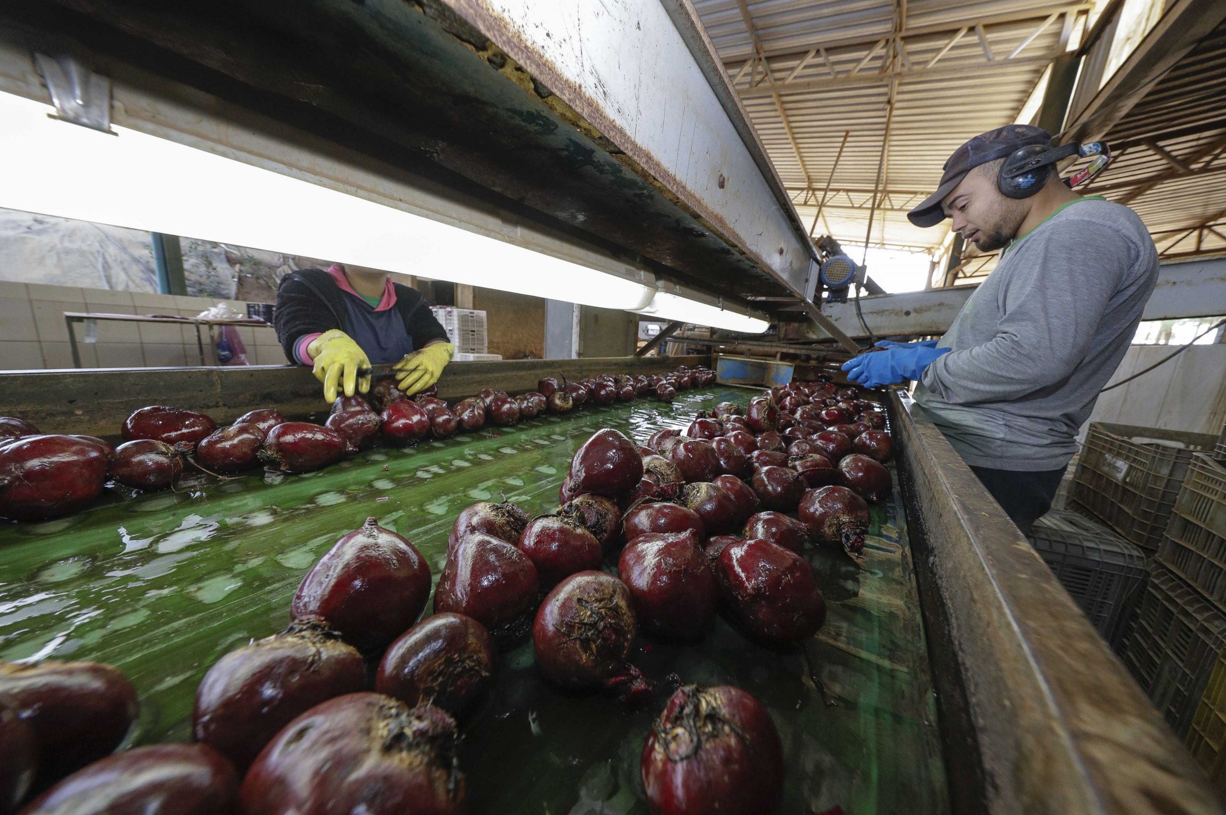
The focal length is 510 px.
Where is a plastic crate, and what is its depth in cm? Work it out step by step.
Location: (1133, 477)
Edges: (1083, 512), (1203, 433)
Span in pixels = sqrt((1203 - 1083)^2 + (512 - 433)^2) = 144 px
Physical span: about 37.8 cm
Depth = focal length * physical span / span in pixels = 510 * 37.8 / 144 = 133.9 cm
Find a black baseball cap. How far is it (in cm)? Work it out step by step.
Location: (973, 160)
Edges: (907, 218), (1029, 125)
Span in pixels = sqrt((1029 - 907)^2 + (218 - 125)^2) = 153 px
Physical span: about 27.5 cm
Depth = focal length * physical span / span in pixels = 510 * 27.5 / 153 = 91.7 cm
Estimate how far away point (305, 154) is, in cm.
54.3
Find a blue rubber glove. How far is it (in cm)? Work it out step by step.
Location: (891, 364)
Edges: (847, 375), (951, 350)
Span in pixels = sqrt((951 - 847)^2 + (375 - 350)^2) = 107 px
Physical span: about 23.4 cm
Depth = focal length * physical span / span in pixels = 510 * 23.4 / 107 = 111.5 cm
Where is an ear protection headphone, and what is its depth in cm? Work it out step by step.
Location: (1043, 166)
Edges: (997, 179), (1110, 152)
Span in pixels = sqrt((1110 - 997)^2 + (179 - 152)^2) = 116 px
Physical span: about 19.1 cm
Depth = focal length * physical span / span in pixels = 510 * 19.1 / 116 = 84.0 cm
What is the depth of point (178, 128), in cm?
47.2
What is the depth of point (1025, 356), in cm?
78.9
